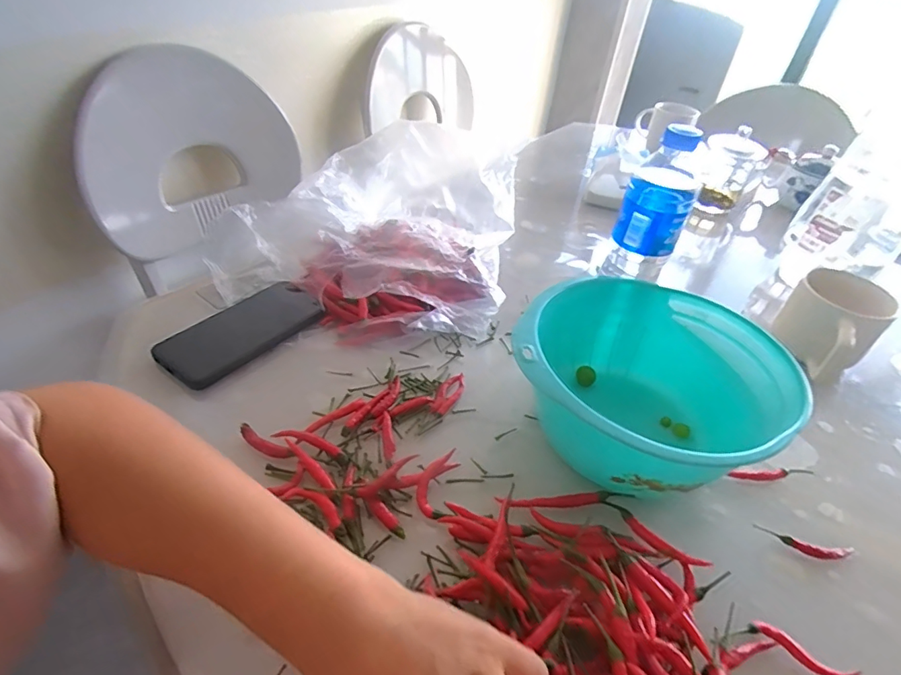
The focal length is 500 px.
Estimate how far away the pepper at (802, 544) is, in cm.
39.2
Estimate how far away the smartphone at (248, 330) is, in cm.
51.1
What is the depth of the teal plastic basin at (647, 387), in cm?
43.7
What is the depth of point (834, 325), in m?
0.495
